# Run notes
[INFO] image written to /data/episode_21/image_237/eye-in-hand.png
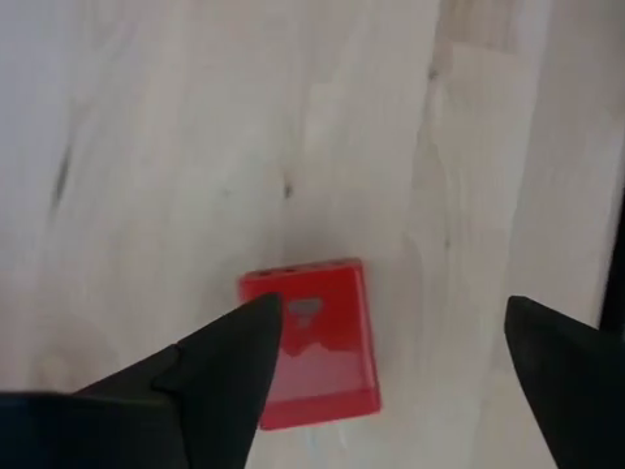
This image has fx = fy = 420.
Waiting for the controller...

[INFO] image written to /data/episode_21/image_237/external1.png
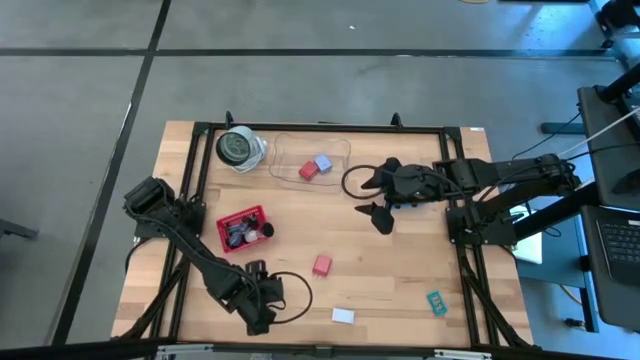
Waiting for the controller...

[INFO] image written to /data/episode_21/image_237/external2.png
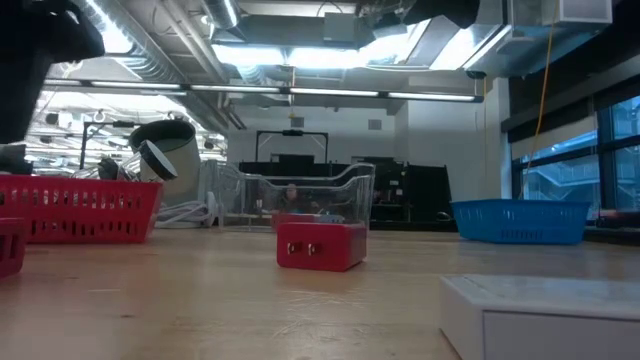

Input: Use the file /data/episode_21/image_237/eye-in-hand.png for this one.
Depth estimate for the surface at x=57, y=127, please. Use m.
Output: 0.173 m.
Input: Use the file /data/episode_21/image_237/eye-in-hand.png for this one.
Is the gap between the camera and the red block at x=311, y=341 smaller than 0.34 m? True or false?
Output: True.
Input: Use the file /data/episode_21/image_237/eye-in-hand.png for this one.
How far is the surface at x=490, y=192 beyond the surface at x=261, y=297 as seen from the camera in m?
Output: 0.068 m.
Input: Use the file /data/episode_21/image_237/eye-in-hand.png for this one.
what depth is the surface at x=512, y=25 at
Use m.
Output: 0.168 m.
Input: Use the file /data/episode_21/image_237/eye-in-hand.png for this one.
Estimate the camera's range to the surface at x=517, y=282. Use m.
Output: 0.173 m.
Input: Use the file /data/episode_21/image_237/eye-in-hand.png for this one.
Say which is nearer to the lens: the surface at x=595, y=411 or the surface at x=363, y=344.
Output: The surface at x=595, y=411.
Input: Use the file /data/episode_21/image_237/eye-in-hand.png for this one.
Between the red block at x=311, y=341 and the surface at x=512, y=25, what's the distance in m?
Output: 0.152 m.
